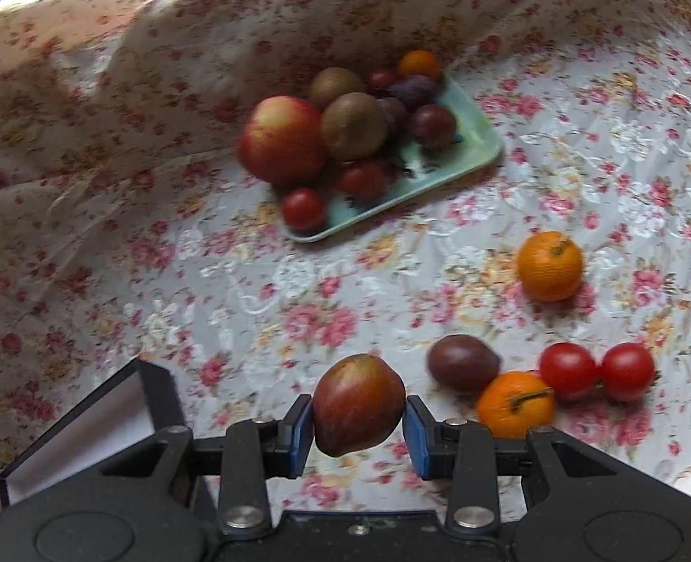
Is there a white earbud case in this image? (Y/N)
N
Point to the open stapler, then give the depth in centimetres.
I don't see any open stapler in this image.
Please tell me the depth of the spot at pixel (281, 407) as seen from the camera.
The camera sees the spot at pixel (281, 407) at a depth of 25.2 cm.
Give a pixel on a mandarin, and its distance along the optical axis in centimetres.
(514, 404), 17.6 cm
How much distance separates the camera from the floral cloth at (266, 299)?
The range from the camera to the floral cloth at (266, 299) is 29.2 cm.
